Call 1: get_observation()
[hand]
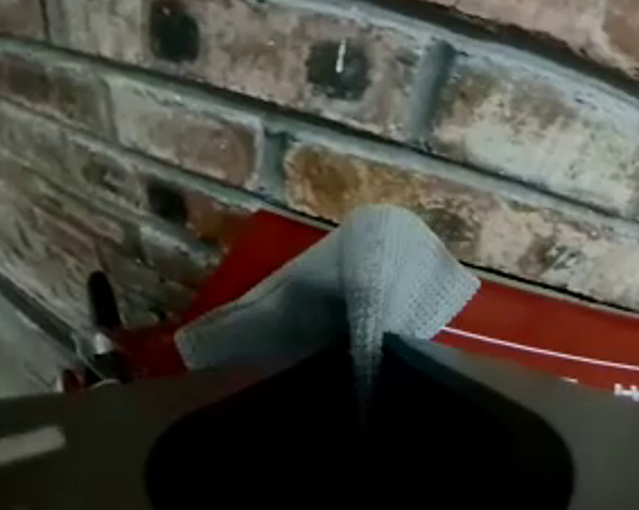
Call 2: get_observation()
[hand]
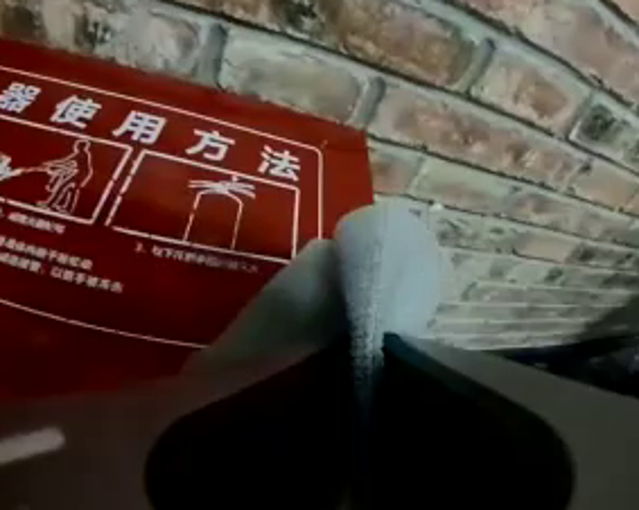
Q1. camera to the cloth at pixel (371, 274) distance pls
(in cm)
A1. 10.4cm

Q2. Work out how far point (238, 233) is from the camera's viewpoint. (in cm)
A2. 15.7cm

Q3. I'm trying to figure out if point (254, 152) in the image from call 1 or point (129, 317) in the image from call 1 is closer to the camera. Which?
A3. Point (254, 152) in the image from call 1

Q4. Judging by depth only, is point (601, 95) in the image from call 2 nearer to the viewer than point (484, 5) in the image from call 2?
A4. No

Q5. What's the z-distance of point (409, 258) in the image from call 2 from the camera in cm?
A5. 11.1cm

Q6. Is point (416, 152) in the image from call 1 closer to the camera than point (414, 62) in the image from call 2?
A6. Yes

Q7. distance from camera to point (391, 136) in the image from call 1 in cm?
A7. 14.3cm

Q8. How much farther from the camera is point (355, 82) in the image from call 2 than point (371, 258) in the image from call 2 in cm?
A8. 11.7cm

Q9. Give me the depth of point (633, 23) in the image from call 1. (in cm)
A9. 7.5cm

